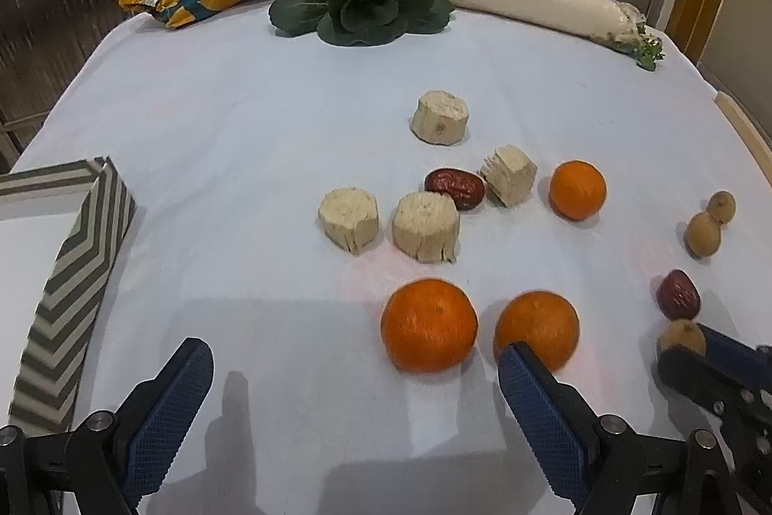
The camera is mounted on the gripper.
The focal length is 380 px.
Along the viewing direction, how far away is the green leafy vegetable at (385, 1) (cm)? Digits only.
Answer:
29.6
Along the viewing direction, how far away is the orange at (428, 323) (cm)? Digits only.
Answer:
11.7
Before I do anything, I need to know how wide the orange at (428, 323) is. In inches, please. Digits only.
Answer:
1.3
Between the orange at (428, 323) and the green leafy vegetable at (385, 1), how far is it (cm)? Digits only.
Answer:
31.1
